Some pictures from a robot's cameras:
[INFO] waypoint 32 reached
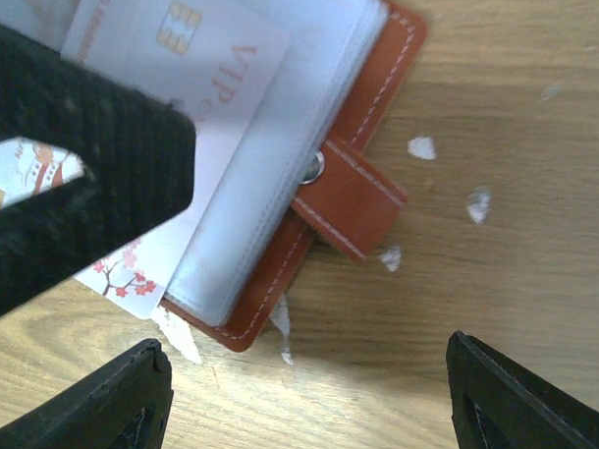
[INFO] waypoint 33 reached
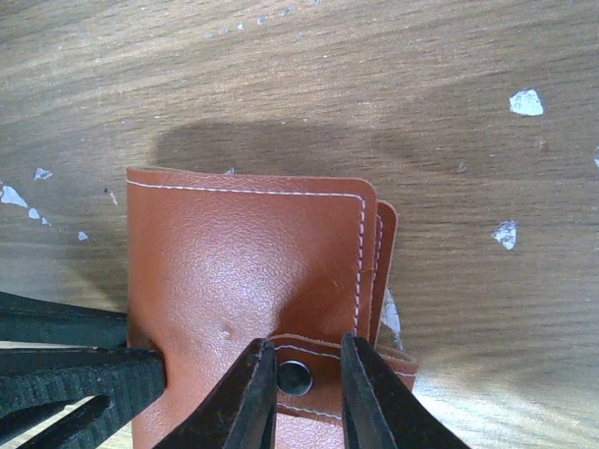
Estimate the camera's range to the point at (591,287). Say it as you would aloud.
eighty-nine millimetres
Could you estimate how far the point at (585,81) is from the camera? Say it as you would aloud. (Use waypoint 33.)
eighty-three millimetres
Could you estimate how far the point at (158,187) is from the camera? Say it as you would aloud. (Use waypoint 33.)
one hundred four millimetres
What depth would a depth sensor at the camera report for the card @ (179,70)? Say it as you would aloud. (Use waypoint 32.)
one hundred millimetres
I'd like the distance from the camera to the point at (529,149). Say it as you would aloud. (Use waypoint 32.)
ninety-eight millimetres
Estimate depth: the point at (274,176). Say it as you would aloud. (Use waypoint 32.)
ninety-eight millimetres
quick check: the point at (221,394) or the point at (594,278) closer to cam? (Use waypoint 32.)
the point at (594,278)
